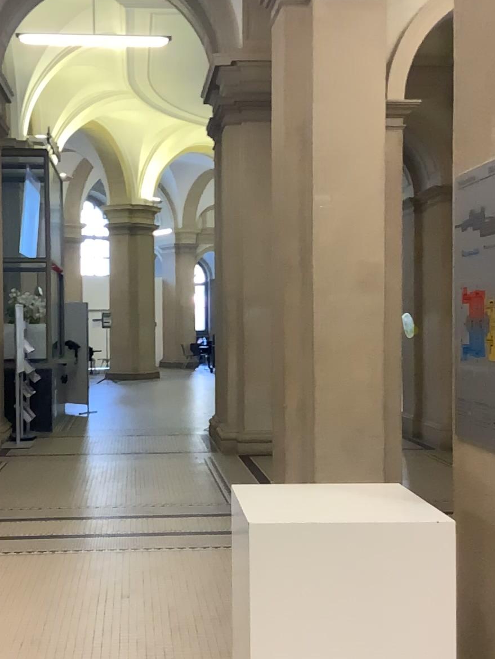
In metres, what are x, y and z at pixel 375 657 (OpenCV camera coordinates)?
(0.37, 0.95, 2.62)

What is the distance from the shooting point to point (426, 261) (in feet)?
11.0

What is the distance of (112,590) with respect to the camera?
4922mm

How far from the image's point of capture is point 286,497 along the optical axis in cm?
277

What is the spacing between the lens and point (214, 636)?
4.35m

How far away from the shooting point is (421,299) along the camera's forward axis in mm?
3381

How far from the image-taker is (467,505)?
3.12 m

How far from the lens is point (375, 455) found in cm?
323

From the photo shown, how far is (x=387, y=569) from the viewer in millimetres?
2620

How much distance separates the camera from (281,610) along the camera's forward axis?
2588 mm
